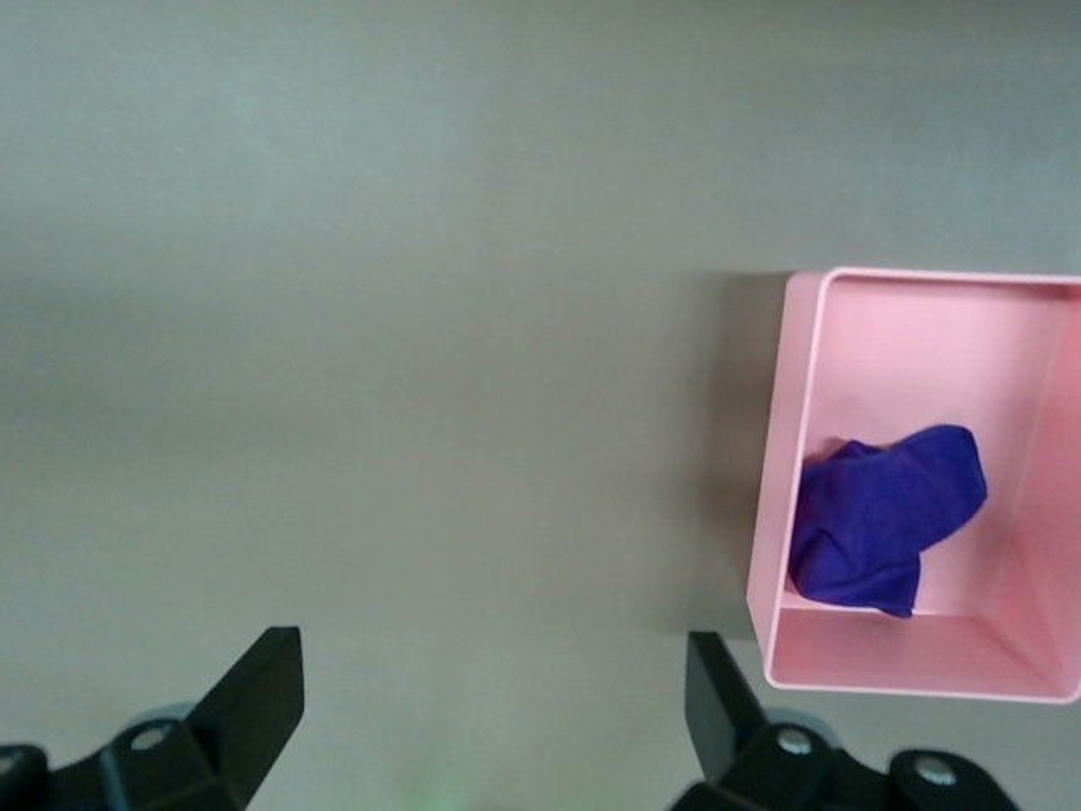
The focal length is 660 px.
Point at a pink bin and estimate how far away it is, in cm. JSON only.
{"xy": [781, 490], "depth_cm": 49.7}
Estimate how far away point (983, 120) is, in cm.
48.1
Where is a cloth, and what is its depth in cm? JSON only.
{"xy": [887, 516], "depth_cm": 53.2}
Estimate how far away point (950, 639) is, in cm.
56.0
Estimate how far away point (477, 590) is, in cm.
60.4
